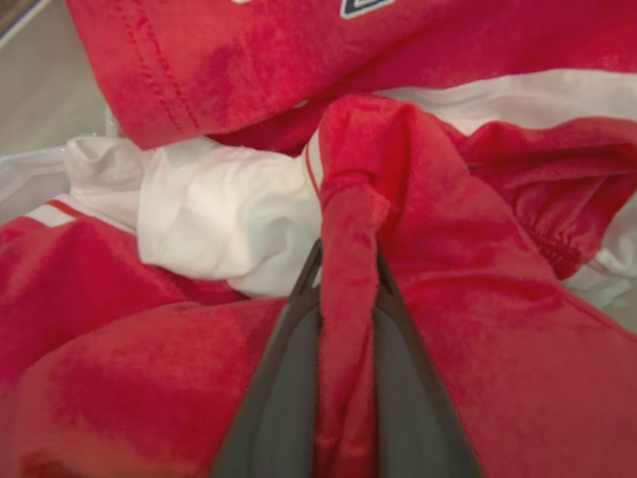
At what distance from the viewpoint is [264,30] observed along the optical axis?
3.61 inches

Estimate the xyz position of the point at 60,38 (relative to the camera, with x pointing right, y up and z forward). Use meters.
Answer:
(-0.080, 0.062, 0.100)

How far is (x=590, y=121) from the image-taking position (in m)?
0.09

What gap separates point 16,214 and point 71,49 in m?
0.06

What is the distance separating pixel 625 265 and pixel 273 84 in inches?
5.79

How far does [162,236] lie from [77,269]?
29mm

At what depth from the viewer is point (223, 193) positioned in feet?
0.37

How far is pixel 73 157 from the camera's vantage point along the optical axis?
119 millimetres

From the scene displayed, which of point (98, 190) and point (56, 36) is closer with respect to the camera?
point (56, 36)

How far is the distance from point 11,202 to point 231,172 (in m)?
0.08

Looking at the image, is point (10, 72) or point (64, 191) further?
point (64, 191)

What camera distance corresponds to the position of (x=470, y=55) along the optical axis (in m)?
0.11

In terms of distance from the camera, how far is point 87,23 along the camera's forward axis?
82 millimetres

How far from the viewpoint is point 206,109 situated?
0.10m

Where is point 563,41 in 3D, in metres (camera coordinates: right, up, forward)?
(0.083, 0.067, 0.102)

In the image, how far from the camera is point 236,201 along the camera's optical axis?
11.2 cm

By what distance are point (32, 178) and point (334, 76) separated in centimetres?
11.4

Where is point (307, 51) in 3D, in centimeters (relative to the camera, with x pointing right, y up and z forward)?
(-0.3, 5.6, 9.5)

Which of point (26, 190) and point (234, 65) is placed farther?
point (26, 190)

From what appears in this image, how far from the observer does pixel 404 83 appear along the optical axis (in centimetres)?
11.6
